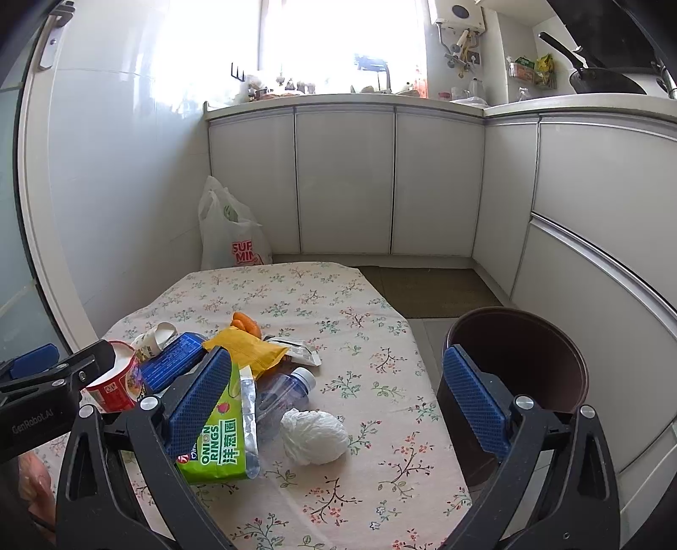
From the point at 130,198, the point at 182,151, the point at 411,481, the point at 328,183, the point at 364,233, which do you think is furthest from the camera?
the point at 364,233

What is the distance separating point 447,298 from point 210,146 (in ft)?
3.989

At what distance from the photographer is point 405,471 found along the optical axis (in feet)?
0.681

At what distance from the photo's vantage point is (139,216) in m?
0.620

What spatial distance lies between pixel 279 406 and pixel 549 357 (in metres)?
0.458

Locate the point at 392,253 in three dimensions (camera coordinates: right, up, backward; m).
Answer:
(0.244, 0.104, -1.164)

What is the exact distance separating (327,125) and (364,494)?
1.102 meters

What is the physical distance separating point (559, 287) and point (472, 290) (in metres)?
0.502

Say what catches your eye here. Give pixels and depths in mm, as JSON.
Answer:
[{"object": "bin", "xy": [550, 338], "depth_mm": 346}, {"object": "table", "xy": [338, 296], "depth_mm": 525}, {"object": "tissue wad", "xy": [315, 435], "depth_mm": 217}]

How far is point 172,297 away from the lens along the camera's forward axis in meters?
0.522

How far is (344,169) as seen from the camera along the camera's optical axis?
1.003 meters

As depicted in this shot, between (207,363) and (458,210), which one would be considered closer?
(207,363)

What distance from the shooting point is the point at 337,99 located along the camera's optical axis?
85.9 cm

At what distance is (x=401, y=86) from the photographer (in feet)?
3.838

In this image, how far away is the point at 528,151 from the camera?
611 millimetres

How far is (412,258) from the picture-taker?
117.5cm

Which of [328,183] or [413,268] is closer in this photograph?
[328,183]

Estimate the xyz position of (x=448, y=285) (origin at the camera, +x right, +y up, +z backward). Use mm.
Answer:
(475, -42, -1065)
